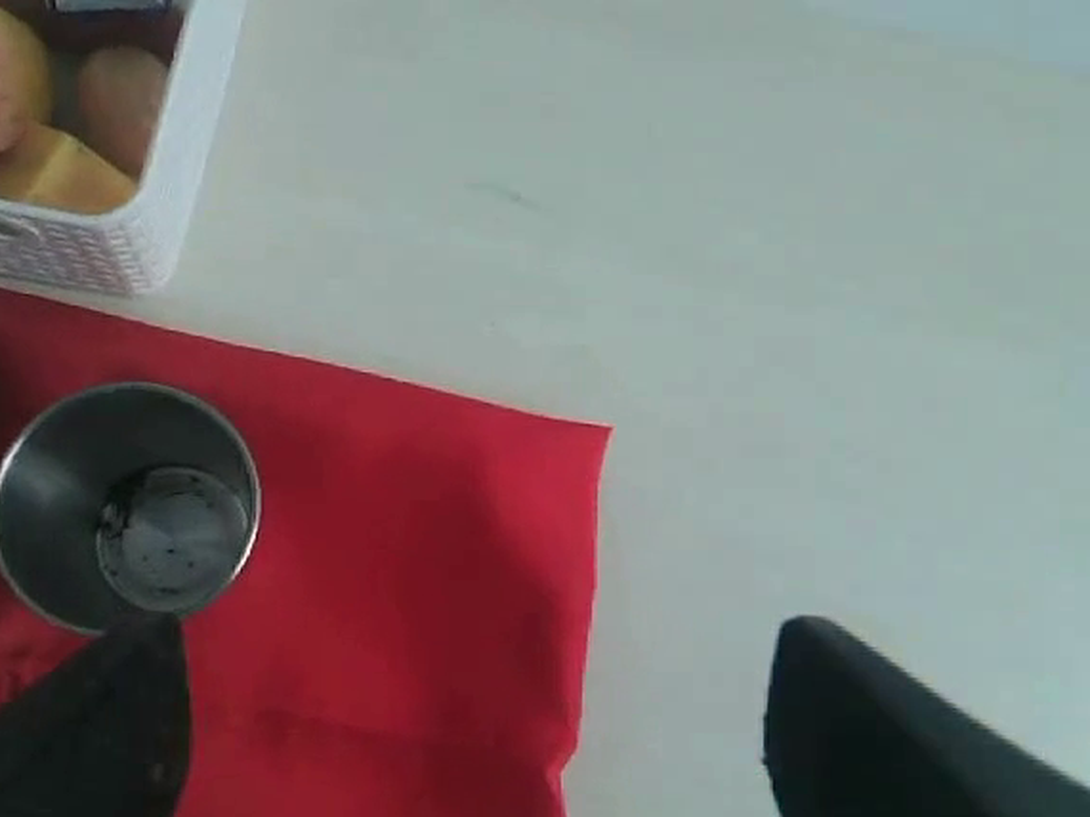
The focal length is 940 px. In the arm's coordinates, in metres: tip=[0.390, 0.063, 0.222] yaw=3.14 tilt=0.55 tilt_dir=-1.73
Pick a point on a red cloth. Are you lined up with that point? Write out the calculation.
Red cloth: pixel (388, 663)
Going straight down, the gripper lands at: (407, 624)
Error right in the image ≈ -0.007 m
Error up in the image ≈ -0.014 m
Image right, in the arm's axes = (cos(yaw), sin(yaw)) = (cos(3.14), sin(3.14)) = (-1.000, 0.002)
Image up, in the arm's axes = (-sin(yaw), cos(yaw)) = (-0.002, -1.000)
Move = error right · image right + error up · image up = -0.007 · (-1.000, 0.002) + (-0.014) · (-0.002, -1.000) = (0.007, 0.014) m
New position = tip + move = (0.390, 0.063) + (0.007, 0.014) = (0.397, 0.077) m
Distance to move = √(0.007² + 0.014²) = 0.016 m
Lined up (within 0.02 m)? 0.016 < 0.02, so yes
